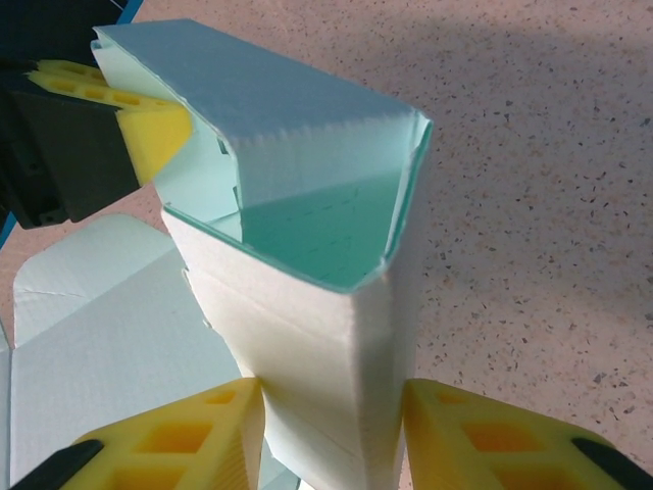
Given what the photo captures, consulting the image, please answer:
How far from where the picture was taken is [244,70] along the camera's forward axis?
11.4cm

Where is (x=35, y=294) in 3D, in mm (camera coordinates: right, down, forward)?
(-156, 24, 210)

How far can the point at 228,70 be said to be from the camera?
0.114 metres

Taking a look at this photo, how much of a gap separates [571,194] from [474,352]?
0.331 ft

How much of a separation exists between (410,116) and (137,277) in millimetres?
185

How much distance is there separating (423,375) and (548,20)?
0.773ft

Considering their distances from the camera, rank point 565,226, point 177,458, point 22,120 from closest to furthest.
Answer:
point 177,458, point 22,120, point 565,226

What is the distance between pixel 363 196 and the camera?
0.313 feet

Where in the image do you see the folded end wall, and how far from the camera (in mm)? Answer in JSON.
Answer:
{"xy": [327, 347], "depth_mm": 67}

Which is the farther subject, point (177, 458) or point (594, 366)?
point (594, 366)

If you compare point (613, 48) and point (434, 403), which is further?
point (613, 48)

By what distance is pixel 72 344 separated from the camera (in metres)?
0.200

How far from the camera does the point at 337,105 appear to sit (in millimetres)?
93

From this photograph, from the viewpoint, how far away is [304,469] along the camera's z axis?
0.111 meters

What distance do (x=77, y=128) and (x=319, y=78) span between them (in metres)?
0.108

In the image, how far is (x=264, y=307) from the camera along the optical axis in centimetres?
7.2

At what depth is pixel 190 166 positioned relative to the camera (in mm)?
202

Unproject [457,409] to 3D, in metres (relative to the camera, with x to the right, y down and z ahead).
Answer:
(0.024, 0.030, 0.074)
